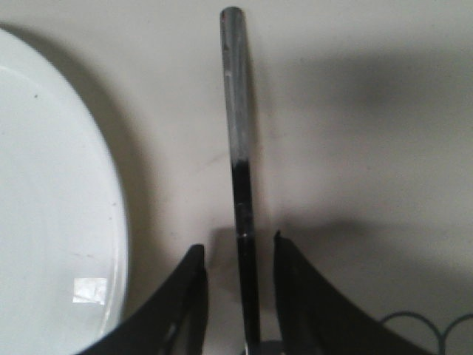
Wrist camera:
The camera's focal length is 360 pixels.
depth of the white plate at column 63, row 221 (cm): 14.2
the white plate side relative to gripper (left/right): left
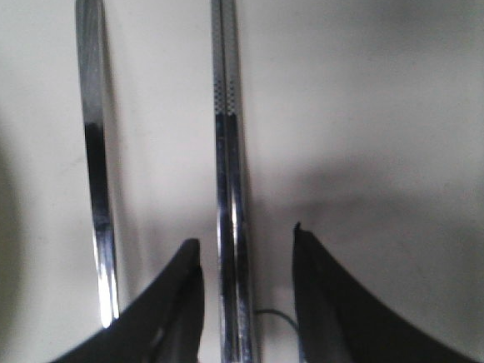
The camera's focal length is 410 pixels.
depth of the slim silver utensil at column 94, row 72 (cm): 14.4
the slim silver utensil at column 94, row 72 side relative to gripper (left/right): left
